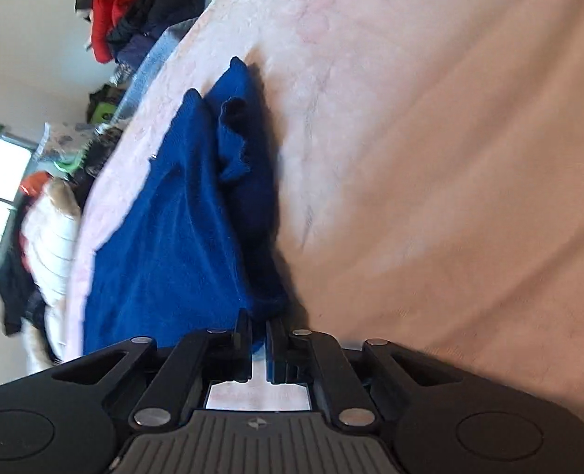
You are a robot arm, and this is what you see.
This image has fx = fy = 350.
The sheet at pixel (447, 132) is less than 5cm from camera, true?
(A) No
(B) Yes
(A) No
